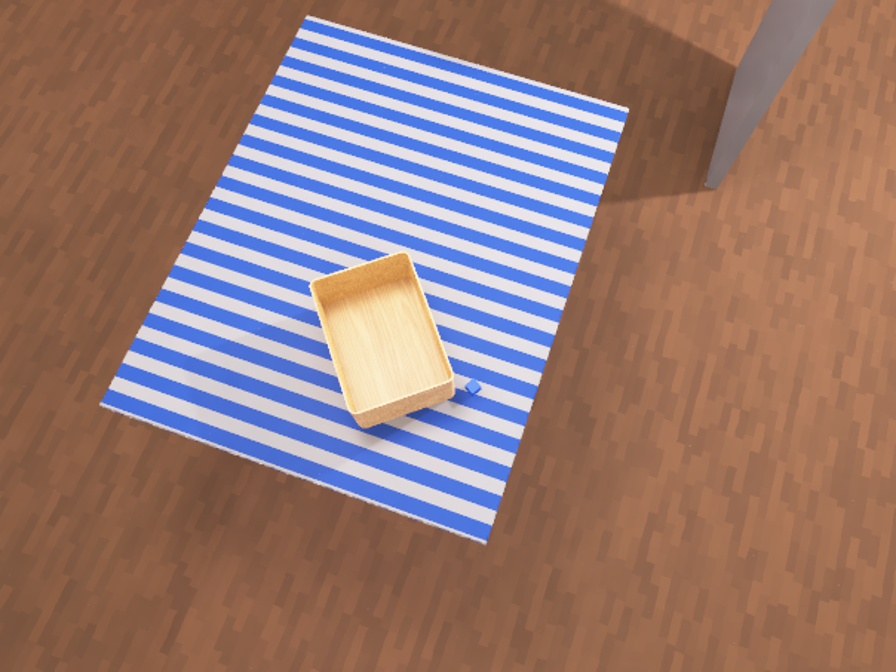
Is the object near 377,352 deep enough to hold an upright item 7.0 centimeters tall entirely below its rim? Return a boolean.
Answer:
True
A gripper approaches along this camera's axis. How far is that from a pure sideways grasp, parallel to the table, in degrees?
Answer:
71°.
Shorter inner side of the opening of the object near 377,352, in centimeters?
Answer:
16.7 centimeters.
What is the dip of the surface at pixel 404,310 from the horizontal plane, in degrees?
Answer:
0°.
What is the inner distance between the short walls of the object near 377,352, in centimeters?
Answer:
23.5 centimeters.
